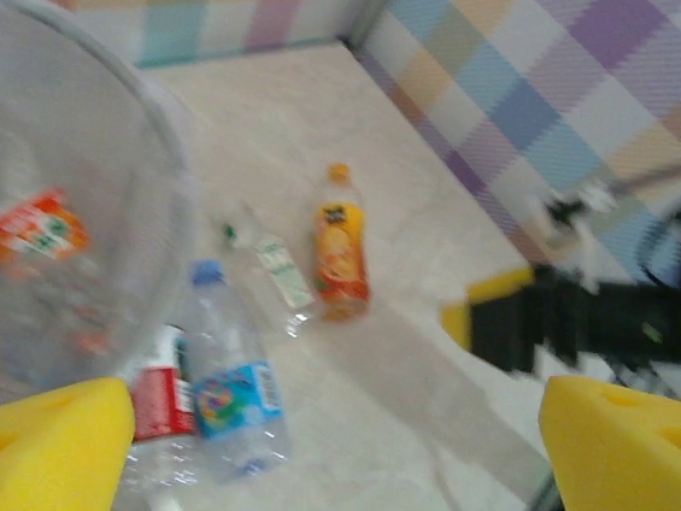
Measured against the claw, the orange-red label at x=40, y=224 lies left.
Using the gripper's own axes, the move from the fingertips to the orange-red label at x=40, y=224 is 17.5 cm left, 5.2 cm down and 18.5 cm forward.
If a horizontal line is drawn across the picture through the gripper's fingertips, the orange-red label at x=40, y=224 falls above it.
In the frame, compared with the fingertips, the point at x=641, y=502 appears lower.
